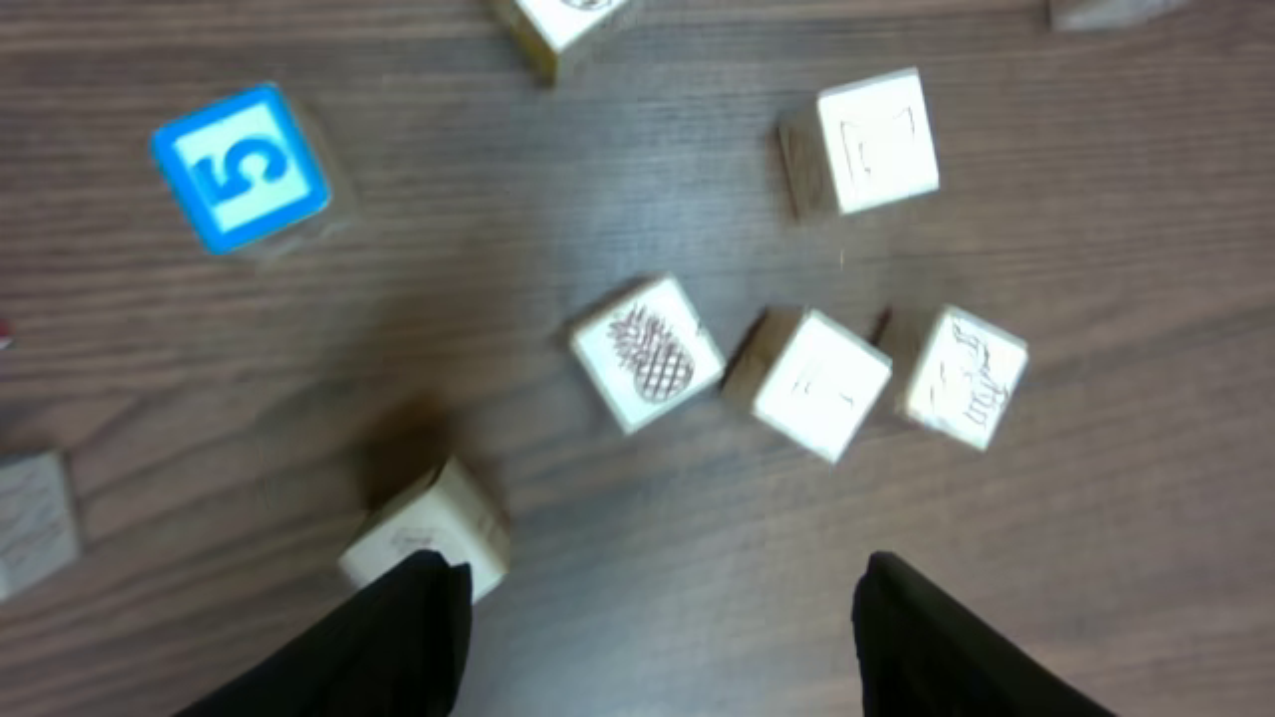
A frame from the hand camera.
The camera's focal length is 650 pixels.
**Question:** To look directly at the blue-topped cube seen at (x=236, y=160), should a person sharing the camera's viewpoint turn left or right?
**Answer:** left

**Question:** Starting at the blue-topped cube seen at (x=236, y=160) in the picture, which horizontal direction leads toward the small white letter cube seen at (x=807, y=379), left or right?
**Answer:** right

